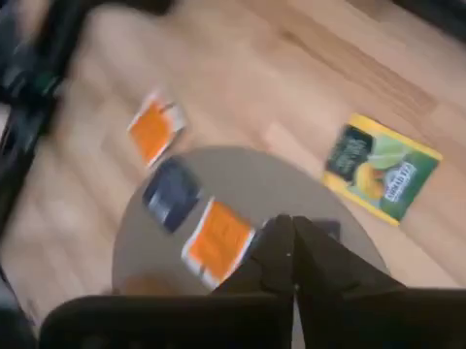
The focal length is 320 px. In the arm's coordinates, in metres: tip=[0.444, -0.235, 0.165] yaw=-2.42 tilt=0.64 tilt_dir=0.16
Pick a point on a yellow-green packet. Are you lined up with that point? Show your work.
Yellow-green packet: at (381, 165)
Going straight down, the gripper lands at: (386, 193)
Offset right in the image ≈ -0.004 m
Offset up in the image ≈ 0.022 m
Image right, in the arm's axes = (cos(yaw), sin(yaw)) = (cos(-2.42), sin(-2.42)) = (-0.751, -0.661)
Image up, in the arm's axes = (-sin(yaw), cos(yaw)) = (0.661, -0.751)
Move = offset right × image right + offset up × image up = -0.004 × (-0.751, -0.661) + 0.022 × (0.661, -0.751) = (0.018, -0.014) m
Goal = tip + move = (0.444, -0.235) + (0.018, -0.014) = (0.462, -0.249) m
Distance to move = √(0.018² + (-0.014)²) = 0.023 m
Lined up (within 0.02 m)? 0.023 ≥ 0.02, so no
